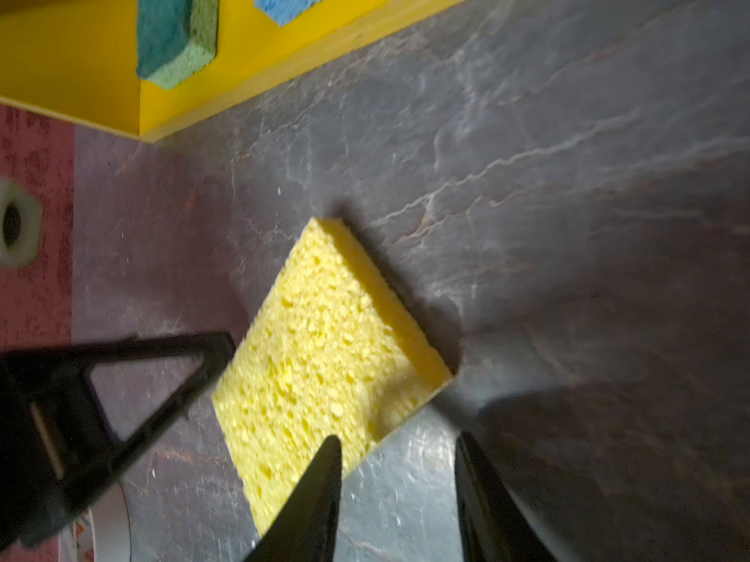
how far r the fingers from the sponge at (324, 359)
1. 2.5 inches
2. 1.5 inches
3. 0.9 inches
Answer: 2.
